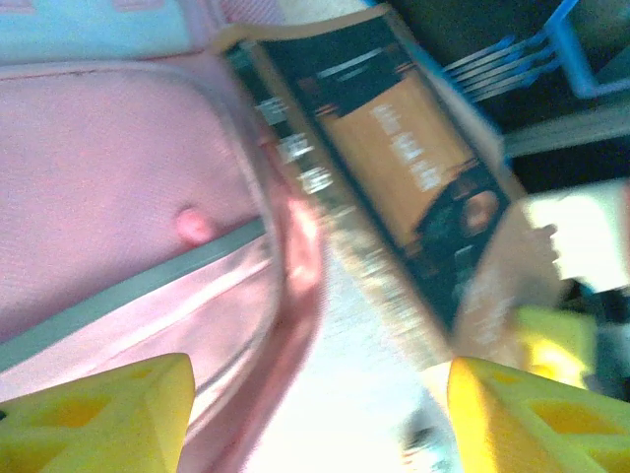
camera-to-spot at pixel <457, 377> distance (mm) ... 88
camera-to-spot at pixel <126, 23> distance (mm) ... 194
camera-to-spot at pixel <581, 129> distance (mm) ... 694
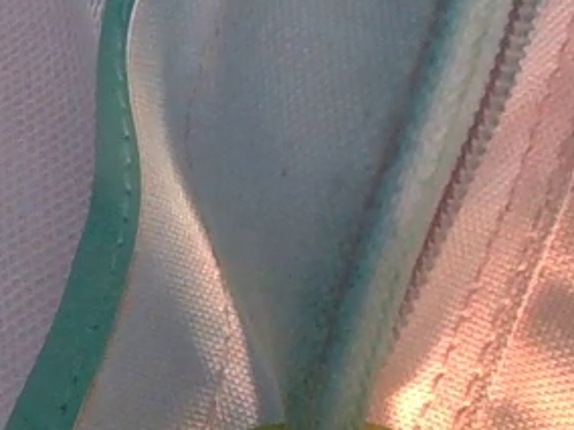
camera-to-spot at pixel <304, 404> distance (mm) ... 85
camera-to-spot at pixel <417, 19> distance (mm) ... 86
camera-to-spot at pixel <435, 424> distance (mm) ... 97
